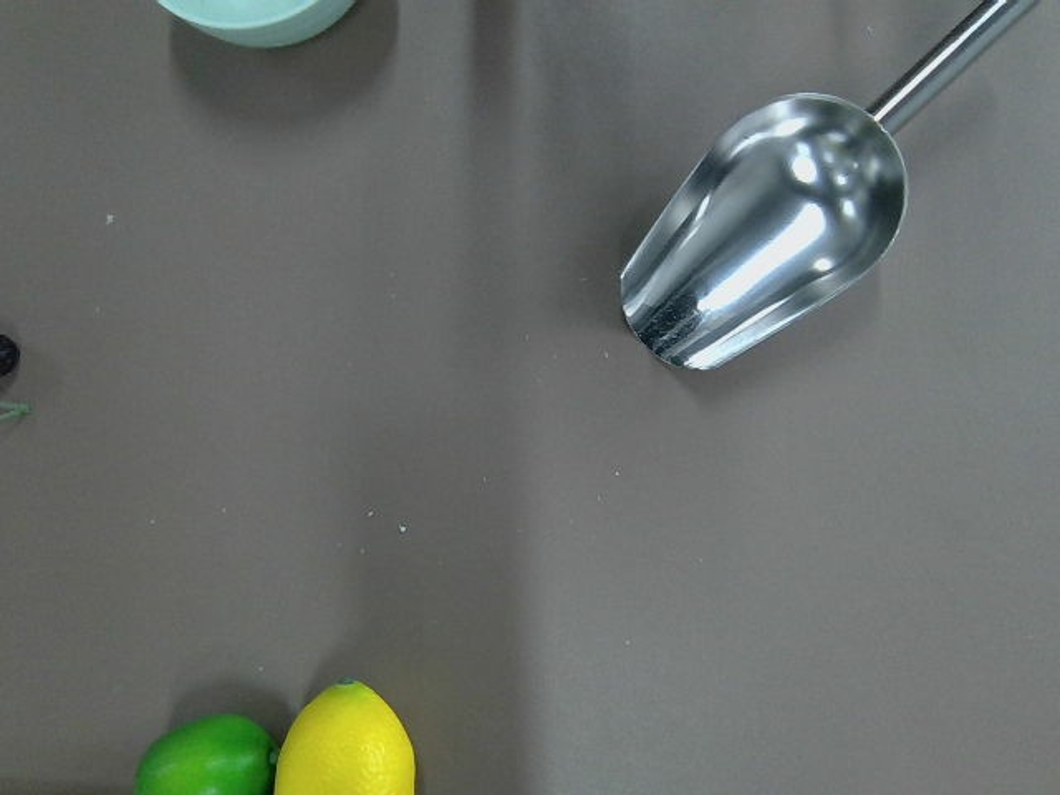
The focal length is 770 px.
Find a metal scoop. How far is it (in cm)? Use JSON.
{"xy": [789, 207], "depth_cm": 38.9}
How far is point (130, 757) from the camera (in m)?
0.417
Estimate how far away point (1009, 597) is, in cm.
38.6
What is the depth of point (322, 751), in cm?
35.6
